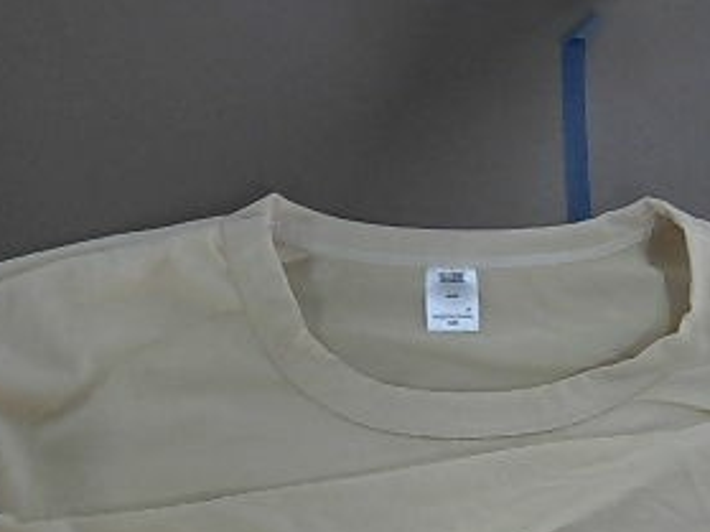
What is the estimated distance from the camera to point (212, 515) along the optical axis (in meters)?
0.436

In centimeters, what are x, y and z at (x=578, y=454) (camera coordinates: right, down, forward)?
(8.7, 7.3, 45.3)

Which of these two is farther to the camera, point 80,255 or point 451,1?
point 451,1

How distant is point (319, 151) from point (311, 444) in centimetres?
11.5

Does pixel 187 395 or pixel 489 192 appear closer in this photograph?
pixel 187 395

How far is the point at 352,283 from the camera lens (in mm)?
461

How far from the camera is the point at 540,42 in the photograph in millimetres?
491

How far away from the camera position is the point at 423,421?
1.480 feet

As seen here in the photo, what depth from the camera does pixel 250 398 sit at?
44.6 cm

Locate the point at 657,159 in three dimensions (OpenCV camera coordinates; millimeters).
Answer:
(126, -44, 485)

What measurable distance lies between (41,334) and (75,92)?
97 mm

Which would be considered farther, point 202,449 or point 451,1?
point 451,1

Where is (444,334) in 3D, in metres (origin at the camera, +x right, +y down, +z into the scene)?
(0.035, 0.027, 0.459)

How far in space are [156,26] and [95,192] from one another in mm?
71

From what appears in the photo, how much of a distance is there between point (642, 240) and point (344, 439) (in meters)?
0.146

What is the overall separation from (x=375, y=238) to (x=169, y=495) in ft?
0.409

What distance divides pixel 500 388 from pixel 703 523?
0.096 metres

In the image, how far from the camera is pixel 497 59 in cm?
48.7

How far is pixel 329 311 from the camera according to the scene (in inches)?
18.04

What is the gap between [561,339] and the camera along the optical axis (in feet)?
1.520

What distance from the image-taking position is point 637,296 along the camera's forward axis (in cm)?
47.0
